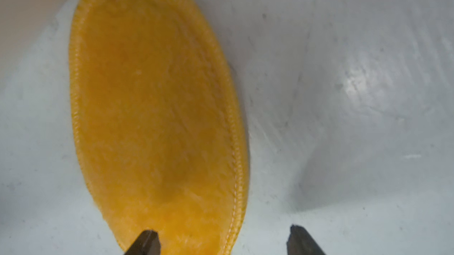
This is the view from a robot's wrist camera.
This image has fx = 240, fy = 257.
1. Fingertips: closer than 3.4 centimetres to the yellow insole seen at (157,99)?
no
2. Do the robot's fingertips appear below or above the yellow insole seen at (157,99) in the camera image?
below
